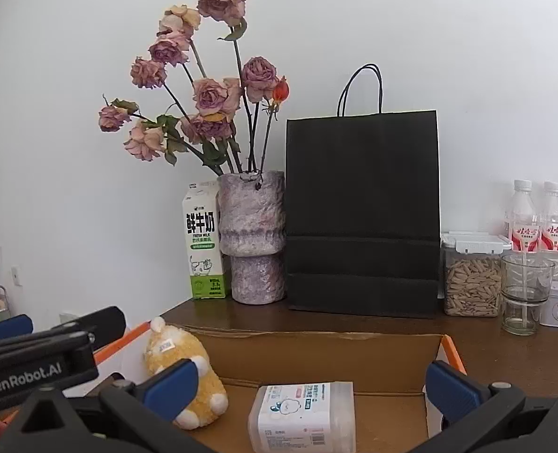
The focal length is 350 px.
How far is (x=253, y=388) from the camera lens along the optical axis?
0.353 m

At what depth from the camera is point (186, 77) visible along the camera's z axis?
0.771 m

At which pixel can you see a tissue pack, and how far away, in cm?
(302, 417), 23.7 cm

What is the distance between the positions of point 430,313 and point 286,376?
285 mm

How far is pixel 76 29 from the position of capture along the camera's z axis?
931 millimetres

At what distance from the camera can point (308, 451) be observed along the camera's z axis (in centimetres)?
23.2

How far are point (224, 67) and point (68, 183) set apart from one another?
2.139ft

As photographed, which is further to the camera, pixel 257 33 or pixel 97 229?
pixel 97 229

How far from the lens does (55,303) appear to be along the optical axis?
1.130m

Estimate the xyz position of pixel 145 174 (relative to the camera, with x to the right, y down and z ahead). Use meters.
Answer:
(-0.343, -0.141, 0.853)

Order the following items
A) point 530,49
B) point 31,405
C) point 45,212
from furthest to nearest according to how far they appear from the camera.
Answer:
point 45,212 > point 530,49 > point 31,405

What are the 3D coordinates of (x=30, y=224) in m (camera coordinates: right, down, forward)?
(-0.989, -0.050, 1.139)

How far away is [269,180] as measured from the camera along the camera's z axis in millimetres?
612

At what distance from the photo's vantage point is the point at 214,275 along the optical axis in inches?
27.23

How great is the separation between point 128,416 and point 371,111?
2.111 feet

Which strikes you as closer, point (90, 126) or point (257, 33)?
point (257, 33)

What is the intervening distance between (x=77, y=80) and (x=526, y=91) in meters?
1.213

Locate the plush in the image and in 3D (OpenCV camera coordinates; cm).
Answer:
(211, 391), at (-6.3, 14.4, 28.4)

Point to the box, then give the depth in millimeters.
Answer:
(322, 354), 331 millimeters

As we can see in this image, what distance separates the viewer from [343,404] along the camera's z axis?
0.246m
